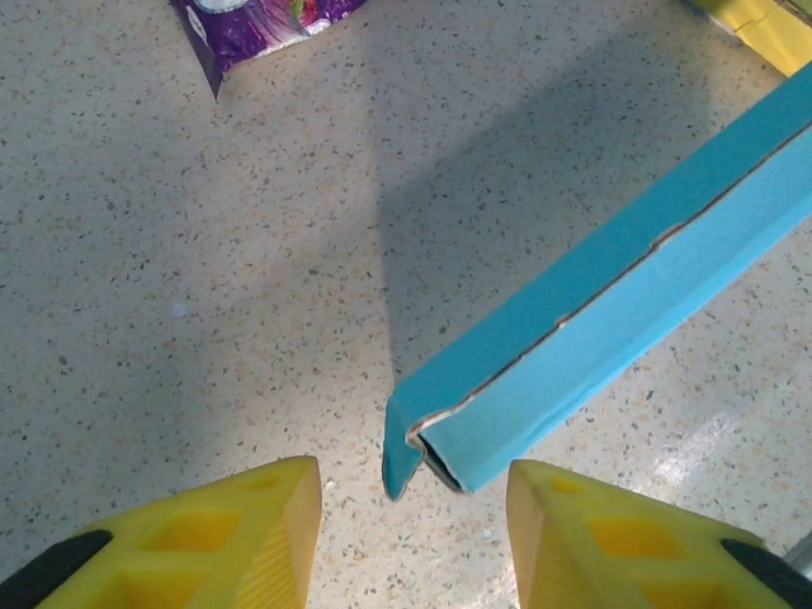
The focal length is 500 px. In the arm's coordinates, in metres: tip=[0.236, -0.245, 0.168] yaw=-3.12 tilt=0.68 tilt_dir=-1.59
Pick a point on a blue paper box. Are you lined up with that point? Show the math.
Blue paper box: at (486, 399)
Going straight down, the gripper lands at: (409, 472)
Gap right in the image ≈ 0.017 m
Gap up in the image ≈ 0.017 m
Image right, in the arm's axes = (cos(yaw), sin(yaw)) = (cos(-3.12), sin(-3.12)) = (-1.000, -0.022)
Image up, in the arm's axes = (-sin(yaw), cos(yaw)) = (0.022, -1.000)
Move = gap right × image right + gap up × image up = 0.017 × (-1.000, -0.022) + 0.017 × (0.022, -1.000) = (-0.017, -0.017) m
Target = tip + move = (0.236, -0.245) + (-0.017, -0.017) = (0.219, -0.262) m
Length of the move = √((-0.017)² + (-0.017)²) = 0.024 m
Lined up (within 0.02 m)? 0.024 ≥ 0.02, so no
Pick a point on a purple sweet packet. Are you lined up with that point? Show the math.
Purple sweet packet: at (230, 32)
Going straight down, the gripper lands at: (409, 472)
Gap right in the image ≈ -0.091 m
Gap up in the image ≈ 0.201 m
Image right, in the arm's axes = (cos(yaw), sin(yaw)) = (cos(-3.12), sin(-3.12)) = (-1.000, -0.022)
Image up, in the arm's axes = (-sin(yaw), cos(yaw)) = (0.022, -1.000)
Move = gap right × image right + gap up × image up = -0.091 × (-1.000, -0.022) + 0.201 × (0.022, -1.000) = (0.095, -0.199) m
Target = tip + move = (0.236, -0.245) + (0.095, -0.199) = (0.331, -0.444) m
Length of the move = √(0.095² + (-0.199)²) = 0.221 m
Lined up (within 0.02 m)? 0.221 ≥ 0.02, so no
